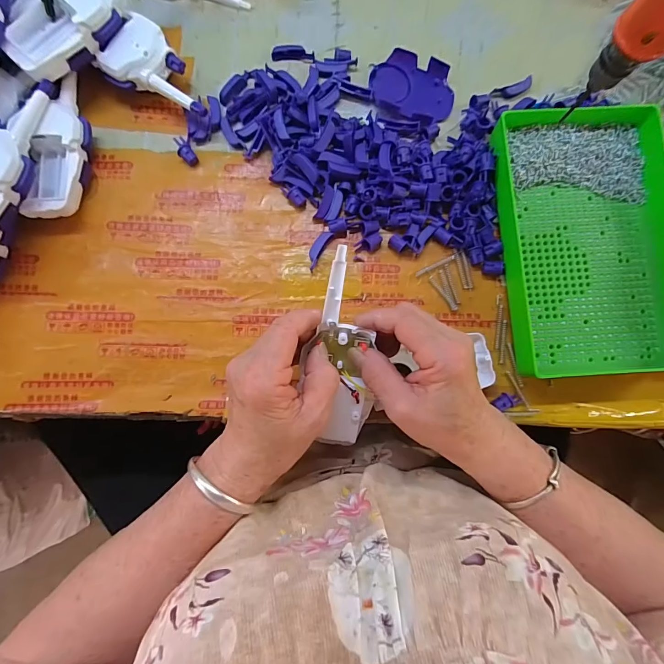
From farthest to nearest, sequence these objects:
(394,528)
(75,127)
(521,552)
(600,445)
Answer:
(600,445) → (75,127) → (394,528) → (521,552)

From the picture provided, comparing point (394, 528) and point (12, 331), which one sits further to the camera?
point (12, 331)

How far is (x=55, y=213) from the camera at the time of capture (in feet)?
1.10

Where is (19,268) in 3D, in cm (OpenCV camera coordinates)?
(-29.6, -6.0, 34.9)

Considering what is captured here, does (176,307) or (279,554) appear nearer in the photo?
(279,554)

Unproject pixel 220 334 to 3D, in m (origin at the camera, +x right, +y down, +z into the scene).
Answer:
(-0.104, 0.002, 0.345)

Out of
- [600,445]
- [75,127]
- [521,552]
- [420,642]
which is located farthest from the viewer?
[600,445]

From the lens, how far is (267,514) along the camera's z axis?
278 mm

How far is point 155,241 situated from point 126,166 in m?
0.09

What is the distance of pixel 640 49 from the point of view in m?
0.21

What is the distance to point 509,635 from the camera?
0.563ft

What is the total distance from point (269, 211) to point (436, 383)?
231 millimetres

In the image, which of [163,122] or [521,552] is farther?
[163,122]

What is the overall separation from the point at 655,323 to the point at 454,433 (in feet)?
0.81

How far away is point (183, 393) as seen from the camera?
33.5cm

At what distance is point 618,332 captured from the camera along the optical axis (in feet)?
1.12

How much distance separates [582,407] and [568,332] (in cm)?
7.2

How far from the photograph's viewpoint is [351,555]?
0.21 meters

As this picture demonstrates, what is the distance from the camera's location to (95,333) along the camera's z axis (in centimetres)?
34.2

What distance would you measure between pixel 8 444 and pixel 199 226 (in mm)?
630

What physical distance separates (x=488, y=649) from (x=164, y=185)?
1.383 ft

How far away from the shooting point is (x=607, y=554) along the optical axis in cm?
26.5

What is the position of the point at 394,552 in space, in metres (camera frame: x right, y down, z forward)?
(0.037, 0.129, 0.215)
